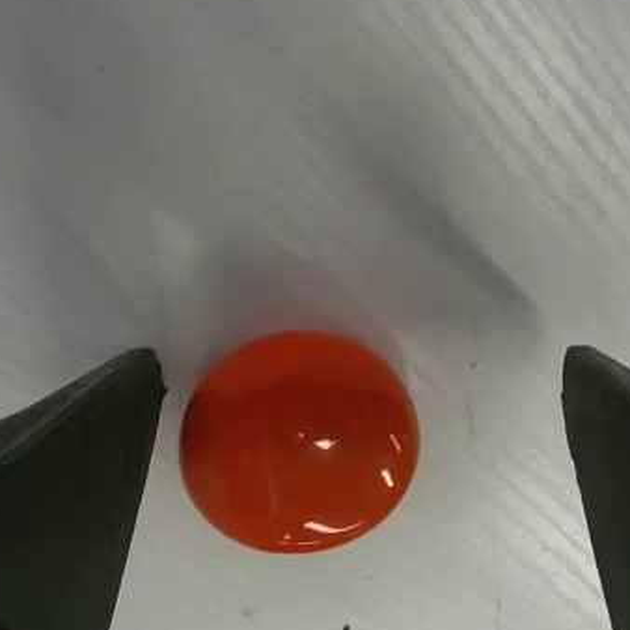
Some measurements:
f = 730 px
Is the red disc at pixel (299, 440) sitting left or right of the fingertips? The answer is left.
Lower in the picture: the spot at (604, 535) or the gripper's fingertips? The spot at (604, 535) is lower in the picture.
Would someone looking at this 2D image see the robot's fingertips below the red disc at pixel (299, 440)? No.
